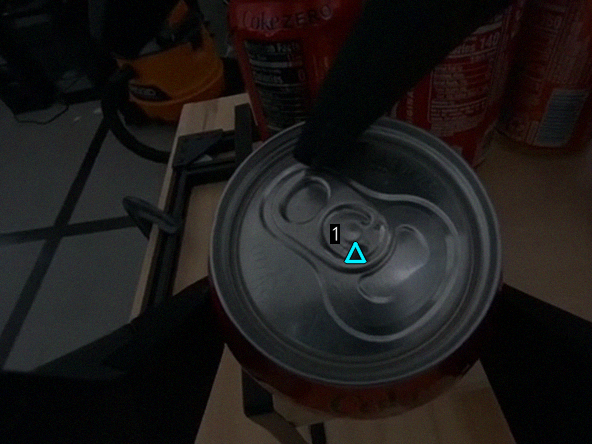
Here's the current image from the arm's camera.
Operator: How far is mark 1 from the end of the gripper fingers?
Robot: 29 mm.
